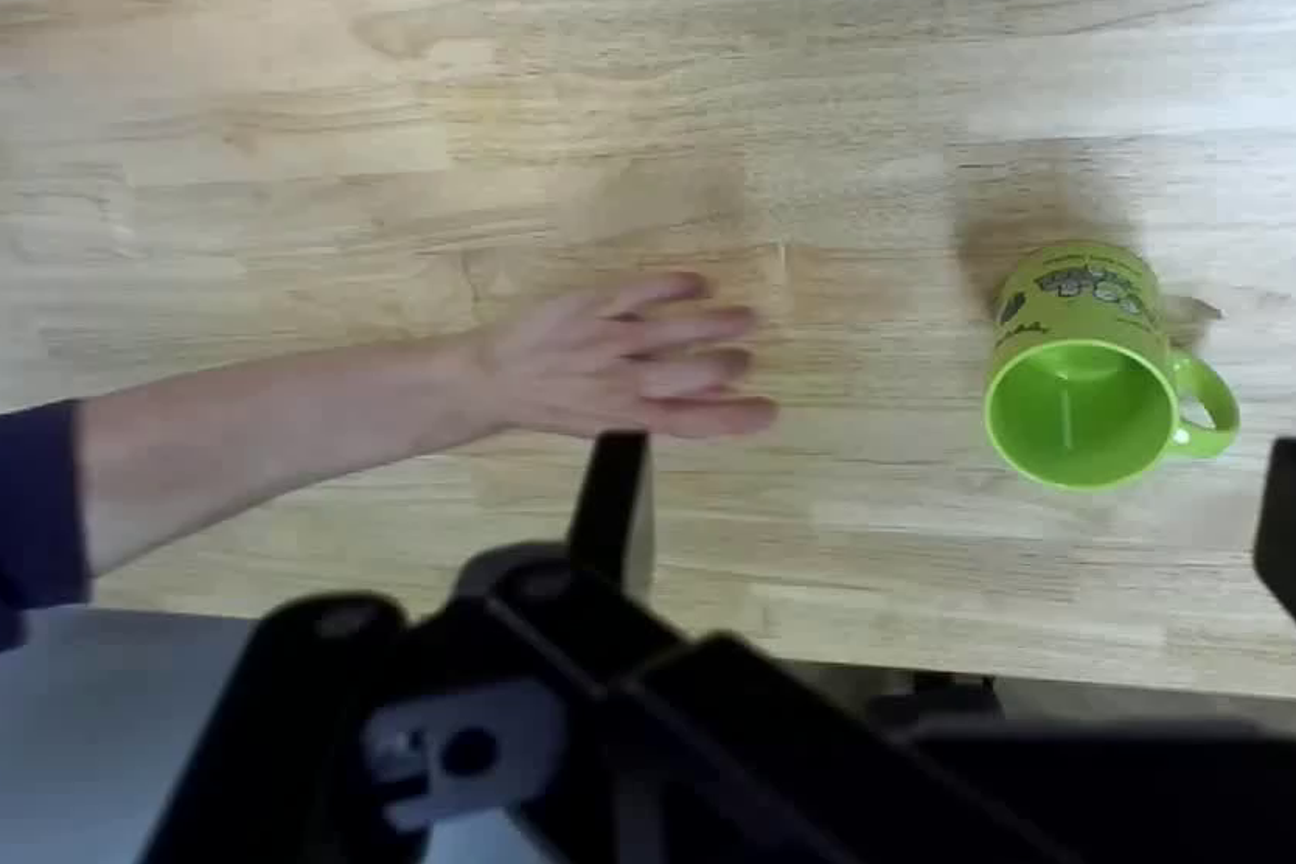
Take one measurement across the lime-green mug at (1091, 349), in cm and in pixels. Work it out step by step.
True span ≈ 11.9 cm
Edge pixels: (1060, 245), (1130, 478)
Apparent span = sqrt((1130 - 1060)^2 + (478 - 245)^2) = 243 px
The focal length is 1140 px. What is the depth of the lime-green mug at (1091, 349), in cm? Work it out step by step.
Distance = focal length * true span / apparent span = 1140 * 11.9 / 243 = 55.8 cm
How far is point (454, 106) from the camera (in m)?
0.619
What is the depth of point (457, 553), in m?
0.816
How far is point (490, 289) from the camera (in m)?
0.680
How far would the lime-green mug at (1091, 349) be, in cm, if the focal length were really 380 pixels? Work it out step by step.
Distance = focal length * true span / apparent span = 380 * 11.9 / 243 = 18.6 cm
